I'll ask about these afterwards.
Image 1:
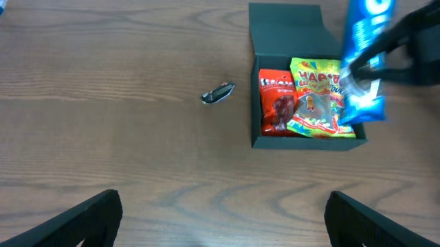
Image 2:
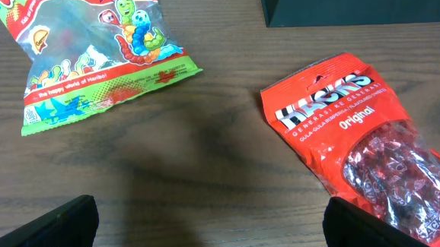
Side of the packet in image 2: right.
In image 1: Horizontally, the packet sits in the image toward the right.
